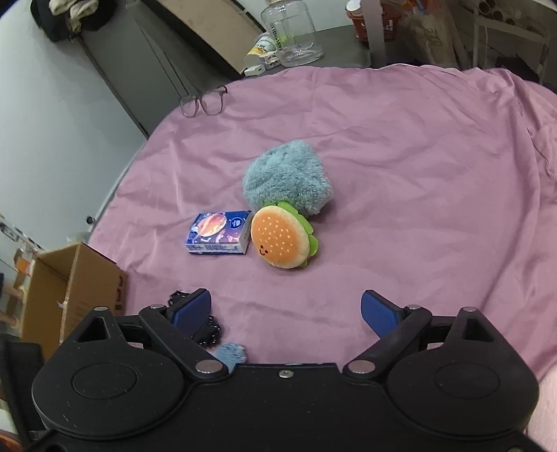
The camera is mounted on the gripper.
<question>Estimate the distance from the camera to pixel 135,198.</question>
<answer>400 mm</answer>
<question>What is the distance between the camera and the burger plush at 282,240?</question>
<answer>217 mm</answer>
<question>What's the distance from my viewpoint to pixel 177,229?</question>
<answer>321 mm</answer>
<question>Work out how far pixel 124,88 is from the camera's viewpoint.</question>
<answer>1120 mm</answer>
<question>Straight-line distance, pixel 394,141 to the burger plush at 282,240?</question>
<answer>185 mm</answer>
